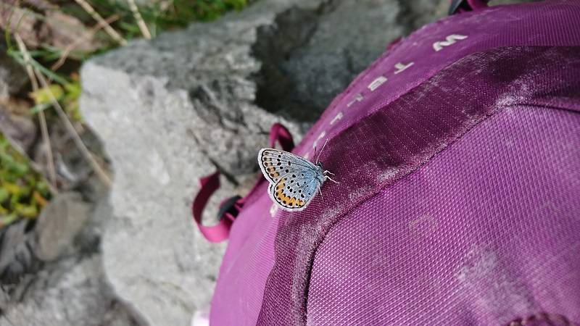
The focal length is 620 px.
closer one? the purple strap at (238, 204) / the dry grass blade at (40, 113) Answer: the purple strap
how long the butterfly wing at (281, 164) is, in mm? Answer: 13 mm
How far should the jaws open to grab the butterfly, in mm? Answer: 17 mm
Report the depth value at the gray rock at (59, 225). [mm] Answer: 308 mm
